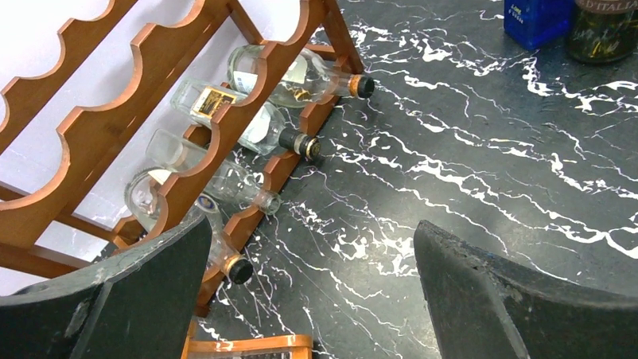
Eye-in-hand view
<question>If the robot picked up the wine bottle seen at column 310, row 81, which horizontal direction would it need to carry it to reach the dark bottle seen at column 612, row 12?
(A) left
(B) right</question>
<answer>(B)</answer>
<question>If we moved the brown wooden wine rack seen at column 97, row 129 instead of the camera, which way sideways would it need to go to be horizontally centred in the photo?
(A) left
(B) right</question>
<answer>(B)</answer>
<question>Does the wine bottle seen at column 310, row 81 have to move farther from or closer to the camera to get to the brown wooden wine rack seen at column 97, row 129?
(A) closer
(B) farther</question>
<answer>(A)</answer>
<question>versus the dark bottle seen at column 612, row 12, is the wine bottle seen at column 310, row 81 farther or closer in camera depth?
(A) farther
(B) closer</question>
<answer>(A)</answer>
<question>Compared to the dark bottle seen at column 612, row 12, is the brown wooden wine rack seen at column 97, row 129 down or up on screen?
(A) down
(B) up</question>
<answer>(A)</answer>
